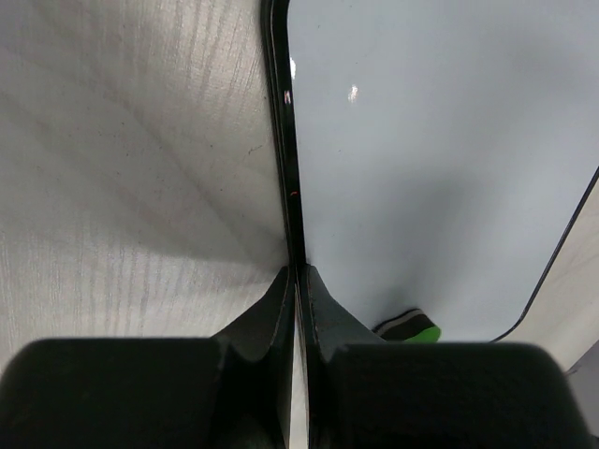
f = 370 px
Report the depth value at the board at pixel x=422, y=168. Use inches.
Answer:
5.7
Report the depth value at pixel x=53, y=78. Use inches.
Answer:
3.1
Report the depth value at pixel x=268, y=58. Use inches.
Answer:
3.8
Report the depth value at pixel x=410, y=229. Use inches.
Answer:
6.4
Report the depth value at pixel x=137, y=137. Use inches.
Answer:
3.7
